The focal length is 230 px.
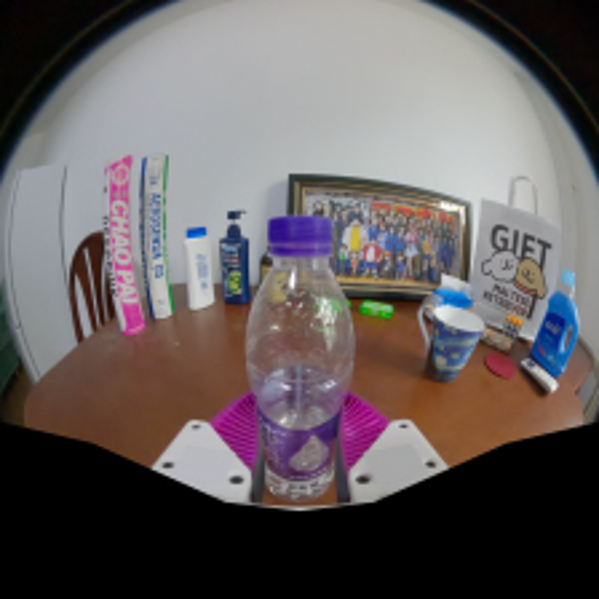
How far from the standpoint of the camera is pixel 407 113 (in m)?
0.524

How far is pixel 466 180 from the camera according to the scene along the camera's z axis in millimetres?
589

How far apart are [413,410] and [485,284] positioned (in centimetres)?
48.1

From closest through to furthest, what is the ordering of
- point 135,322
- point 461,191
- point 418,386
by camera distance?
point 418,386 < point 135,322 < point 461,191

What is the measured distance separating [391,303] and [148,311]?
2.212ft

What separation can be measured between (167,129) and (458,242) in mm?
1070

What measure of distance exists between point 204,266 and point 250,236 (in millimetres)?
205

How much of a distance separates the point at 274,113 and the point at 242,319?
622mm

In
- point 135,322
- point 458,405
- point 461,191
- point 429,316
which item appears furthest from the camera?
point 461,191

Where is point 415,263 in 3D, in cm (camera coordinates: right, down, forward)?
(34.6, -10.5, 63.9)

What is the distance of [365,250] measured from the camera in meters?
0.635

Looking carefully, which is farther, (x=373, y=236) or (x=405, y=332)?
(x=373, y=236)

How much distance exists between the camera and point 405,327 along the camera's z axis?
1.650 ft

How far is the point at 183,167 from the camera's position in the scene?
601 mm

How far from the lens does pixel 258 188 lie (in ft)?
2.093

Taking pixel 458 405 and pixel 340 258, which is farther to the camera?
pixel 340 258

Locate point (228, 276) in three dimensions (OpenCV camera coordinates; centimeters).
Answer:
(-17.9, -5.3, 55.9)

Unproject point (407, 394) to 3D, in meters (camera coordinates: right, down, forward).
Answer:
(0.159, 0.143, 0.300)

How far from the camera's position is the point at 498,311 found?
0.473m

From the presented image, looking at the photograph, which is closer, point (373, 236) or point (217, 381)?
point (217, 381)

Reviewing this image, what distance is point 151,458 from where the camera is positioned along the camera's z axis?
0.169 m

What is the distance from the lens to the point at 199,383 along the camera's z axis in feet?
1.009

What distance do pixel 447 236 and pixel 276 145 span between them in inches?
23.77
